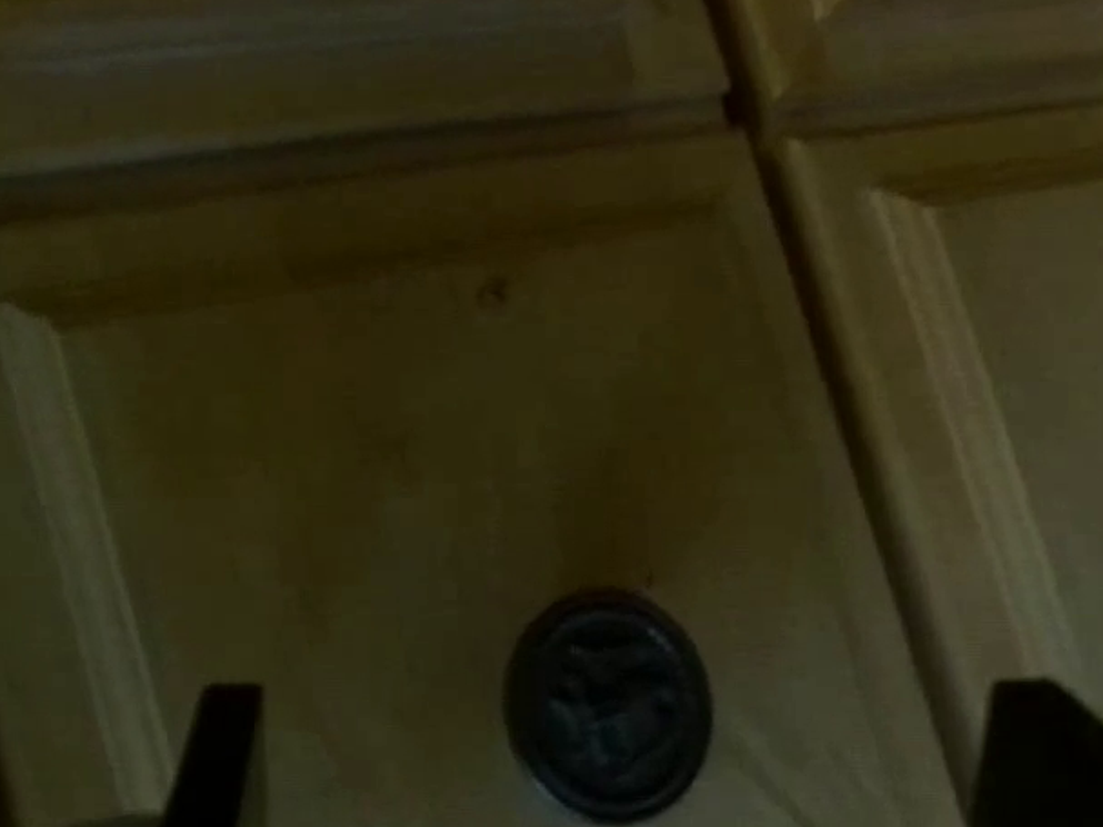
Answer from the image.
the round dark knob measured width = 29 mm.
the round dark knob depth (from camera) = 173 mm.
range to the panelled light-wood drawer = 183 mm.
